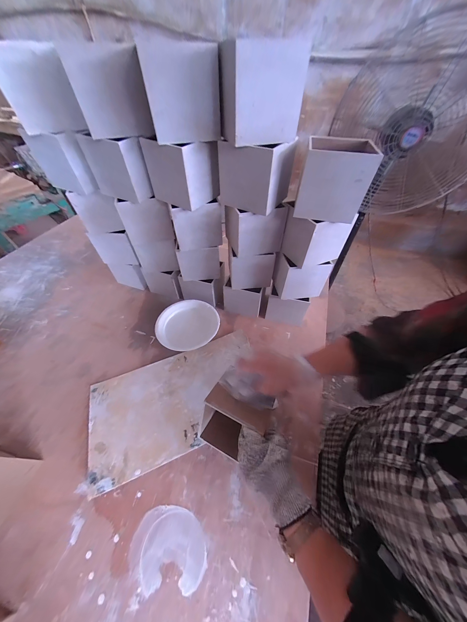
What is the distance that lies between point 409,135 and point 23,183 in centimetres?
180.7

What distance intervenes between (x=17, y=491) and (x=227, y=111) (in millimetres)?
756

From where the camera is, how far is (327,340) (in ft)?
4.45

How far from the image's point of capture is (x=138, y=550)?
34.5 centimetres

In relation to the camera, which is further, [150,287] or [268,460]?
[150,287]

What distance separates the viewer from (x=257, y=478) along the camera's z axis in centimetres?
29.6

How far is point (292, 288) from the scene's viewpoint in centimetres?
53.1

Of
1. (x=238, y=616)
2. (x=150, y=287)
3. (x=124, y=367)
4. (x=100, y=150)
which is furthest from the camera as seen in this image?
(x=150, y=287)

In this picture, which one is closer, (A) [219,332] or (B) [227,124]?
(B) [227,124]

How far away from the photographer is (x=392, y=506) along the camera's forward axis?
0.20 meters

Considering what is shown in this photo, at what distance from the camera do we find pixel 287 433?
0.45 metres

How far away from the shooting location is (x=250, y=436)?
32.2 centimetres

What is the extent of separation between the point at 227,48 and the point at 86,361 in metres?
0.68

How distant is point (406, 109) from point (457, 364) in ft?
3.13

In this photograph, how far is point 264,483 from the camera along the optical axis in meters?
0.29

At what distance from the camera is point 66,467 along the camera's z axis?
16.29 inches

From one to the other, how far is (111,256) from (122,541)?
2.164ft

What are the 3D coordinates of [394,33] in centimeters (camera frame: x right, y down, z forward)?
(85.4, -147.7, 109.6)

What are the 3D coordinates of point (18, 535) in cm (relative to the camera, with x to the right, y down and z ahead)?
(-36.8, 38.4, 35.2)

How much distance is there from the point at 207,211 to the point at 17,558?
711 mm

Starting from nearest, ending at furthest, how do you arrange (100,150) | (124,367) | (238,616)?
(238,616) < (100,150) < (124,367)

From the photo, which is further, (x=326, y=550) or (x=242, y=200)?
(x=242, y=200)

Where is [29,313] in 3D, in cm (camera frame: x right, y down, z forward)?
(-65.4, 0.7, 66.1)
